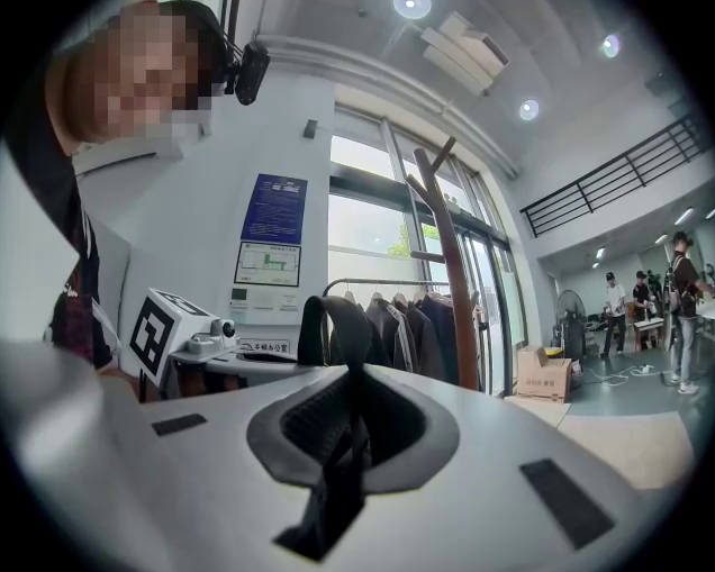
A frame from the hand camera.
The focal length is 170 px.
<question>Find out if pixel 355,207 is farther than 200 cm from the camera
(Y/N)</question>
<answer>N</answer>
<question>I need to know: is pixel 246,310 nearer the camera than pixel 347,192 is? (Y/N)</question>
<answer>Y</answer>
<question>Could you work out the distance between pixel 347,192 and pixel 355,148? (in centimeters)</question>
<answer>Around 90.0 cm.</answer>
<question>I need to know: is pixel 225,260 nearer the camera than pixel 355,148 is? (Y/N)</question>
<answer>Y</answer>
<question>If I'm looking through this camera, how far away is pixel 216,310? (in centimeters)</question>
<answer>Pixel 216,310 sits about 61.7 cm away.</answer>
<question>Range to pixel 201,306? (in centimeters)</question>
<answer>60.3 cm, roughly.</answer>
